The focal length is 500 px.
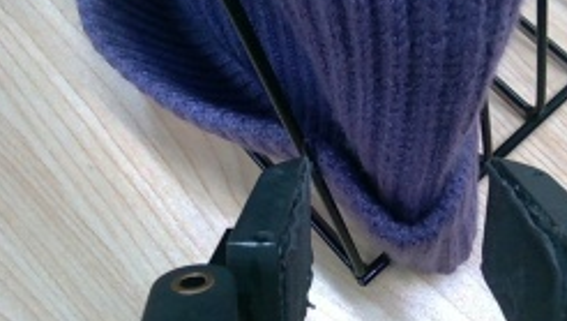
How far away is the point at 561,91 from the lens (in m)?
0.19

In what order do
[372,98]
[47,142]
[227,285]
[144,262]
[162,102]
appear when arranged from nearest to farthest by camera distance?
[227,285] < [372,98] < [162,102] < [144,262] < [47,142]

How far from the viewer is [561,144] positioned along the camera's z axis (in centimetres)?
18.4

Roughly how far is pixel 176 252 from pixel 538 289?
0.13m

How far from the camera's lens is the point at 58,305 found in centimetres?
17.9

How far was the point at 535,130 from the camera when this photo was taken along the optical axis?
18.7cm

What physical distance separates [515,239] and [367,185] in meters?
0.04

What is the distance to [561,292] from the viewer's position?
2.67 inches

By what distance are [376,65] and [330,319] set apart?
10.6 centimetres

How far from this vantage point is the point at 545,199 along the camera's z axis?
79 millimetres

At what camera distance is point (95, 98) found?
20.9cm

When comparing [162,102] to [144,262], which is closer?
[162,102]

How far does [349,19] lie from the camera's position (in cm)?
8.4

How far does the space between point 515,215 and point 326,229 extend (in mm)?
100

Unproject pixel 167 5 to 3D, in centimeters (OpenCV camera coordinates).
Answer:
(-3.8, -5.2, 17.7)

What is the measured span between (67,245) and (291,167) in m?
0.12

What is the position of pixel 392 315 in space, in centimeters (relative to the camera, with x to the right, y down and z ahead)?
(3.7, 5.3, 16.6)

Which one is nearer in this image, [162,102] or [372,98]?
[372,98]

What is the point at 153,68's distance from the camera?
0.16m

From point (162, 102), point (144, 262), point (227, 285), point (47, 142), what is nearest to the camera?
point (227, 285)

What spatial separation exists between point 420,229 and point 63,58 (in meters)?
0.17

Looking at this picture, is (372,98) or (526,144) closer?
(372,98)

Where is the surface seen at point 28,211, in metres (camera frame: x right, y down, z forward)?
(-0.090, 0.018, 0.193)
